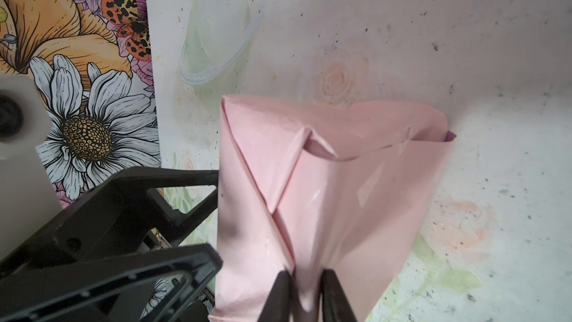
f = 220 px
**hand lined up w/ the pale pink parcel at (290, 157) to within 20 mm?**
No.

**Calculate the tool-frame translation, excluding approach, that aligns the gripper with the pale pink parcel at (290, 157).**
5 mm to the left / 46 mm up.

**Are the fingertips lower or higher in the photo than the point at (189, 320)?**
Higher.

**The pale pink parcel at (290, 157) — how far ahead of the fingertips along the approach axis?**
18 mm.

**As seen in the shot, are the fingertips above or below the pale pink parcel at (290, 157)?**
Below.

